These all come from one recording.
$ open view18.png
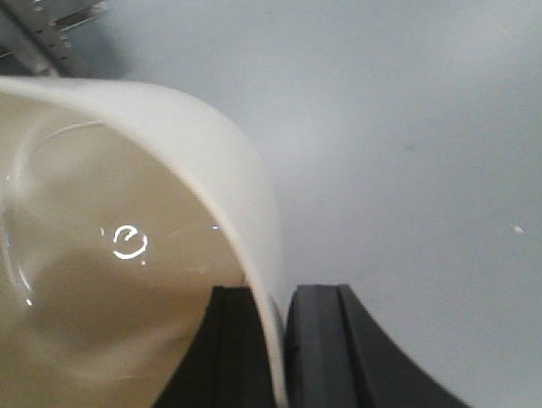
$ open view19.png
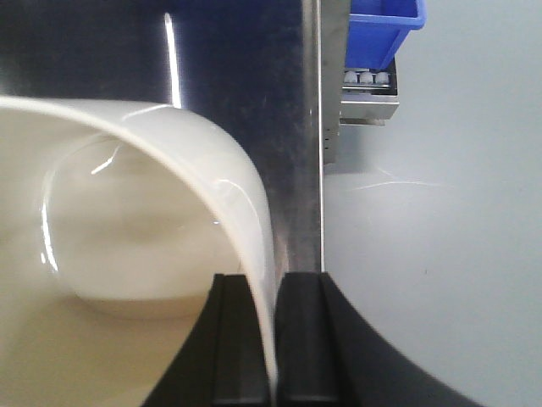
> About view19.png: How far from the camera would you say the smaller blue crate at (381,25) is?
859 millimetres
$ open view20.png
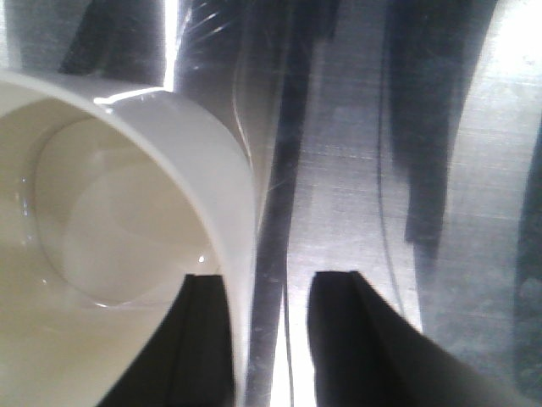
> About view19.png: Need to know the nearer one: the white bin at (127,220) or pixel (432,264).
The white bin at (127,220)
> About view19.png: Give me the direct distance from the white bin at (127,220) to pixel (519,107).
1187 millimetres
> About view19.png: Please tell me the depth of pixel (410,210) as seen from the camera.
1085 millimetres
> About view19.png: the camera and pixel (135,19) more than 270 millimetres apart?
Yep
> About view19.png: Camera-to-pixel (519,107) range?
1103 millimetres
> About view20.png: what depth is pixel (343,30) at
170 millimetres
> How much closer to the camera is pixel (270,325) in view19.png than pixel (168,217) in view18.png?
94 millimetres
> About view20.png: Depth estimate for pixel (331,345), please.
85 millimetres
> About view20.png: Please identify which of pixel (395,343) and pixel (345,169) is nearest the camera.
Pixel (395,343)
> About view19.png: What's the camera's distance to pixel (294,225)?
288 millimetres
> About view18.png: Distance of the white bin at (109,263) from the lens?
186 millimetres
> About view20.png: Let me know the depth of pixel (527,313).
186 millimetres
